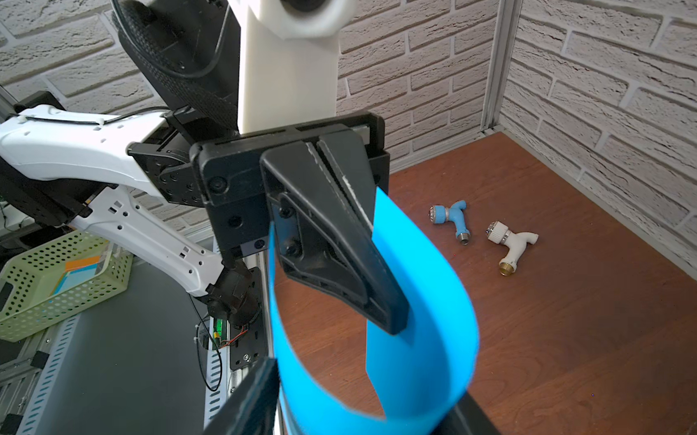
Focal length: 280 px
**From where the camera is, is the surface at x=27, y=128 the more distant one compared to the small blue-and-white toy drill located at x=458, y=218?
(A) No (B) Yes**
(A) No

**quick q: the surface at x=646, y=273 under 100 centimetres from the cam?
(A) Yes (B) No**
(A) Yes

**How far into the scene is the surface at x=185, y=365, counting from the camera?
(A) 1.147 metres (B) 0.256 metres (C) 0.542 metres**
(C) 0.542 metres

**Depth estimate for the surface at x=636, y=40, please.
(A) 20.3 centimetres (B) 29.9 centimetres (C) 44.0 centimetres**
(C) 44.0 centimetres

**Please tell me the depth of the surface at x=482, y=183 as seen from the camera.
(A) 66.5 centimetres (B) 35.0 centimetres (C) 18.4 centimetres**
(A) 66.5 centimetres

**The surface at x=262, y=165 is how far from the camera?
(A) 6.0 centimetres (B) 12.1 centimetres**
(B) 12.1 centimetres

